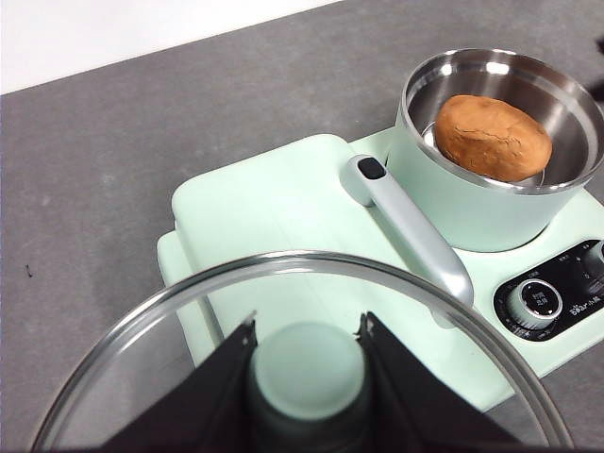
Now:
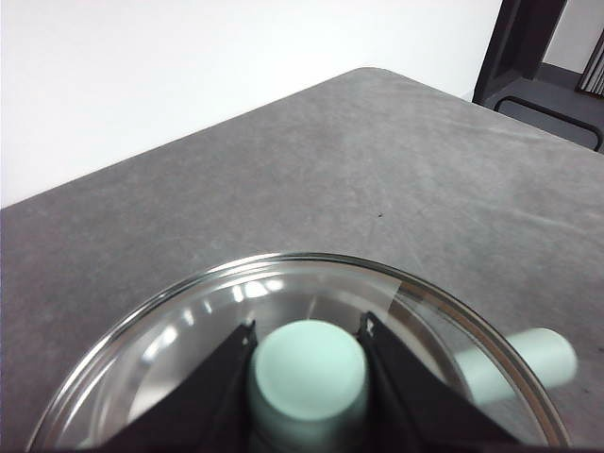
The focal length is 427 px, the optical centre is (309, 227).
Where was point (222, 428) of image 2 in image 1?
on the gripper
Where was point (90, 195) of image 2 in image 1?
[330, 20]
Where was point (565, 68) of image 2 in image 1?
out of view
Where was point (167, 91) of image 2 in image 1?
out of view
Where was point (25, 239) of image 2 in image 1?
[291, 42]
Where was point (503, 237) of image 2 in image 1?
out of view
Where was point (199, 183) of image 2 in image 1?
[411, 22]
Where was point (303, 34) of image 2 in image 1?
out of view
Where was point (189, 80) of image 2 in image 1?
out of view
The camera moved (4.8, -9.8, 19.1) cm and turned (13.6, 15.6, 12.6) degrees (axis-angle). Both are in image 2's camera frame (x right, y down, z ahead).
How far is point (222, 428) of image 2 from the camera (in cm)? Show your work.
Same point in image 1: it moves with the camera, so can't triangulate
Depth by eye ≈ 7.9 cm
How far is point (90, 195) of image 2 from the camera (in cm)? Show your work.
Same point in image 1: (330, 20)
Lens distortion: small
Without the rotation = (330, 20) rotated by (-13.6, -15.6, -12.6) degrees = (182, 142)
Shift in x = 182 − 90 = 92 px
Pixels from centre = 182 − 309 = -127 px
Depth = (focal length × move right − pixels from centre × move ahead) ÷ shift = (427 × 4.8 − (-127) × 19.1) ÷ 92 = (2049.6 − (-2425.7)) ÷ 92 = 4475.3 ÷ 92 = 48.6 cm
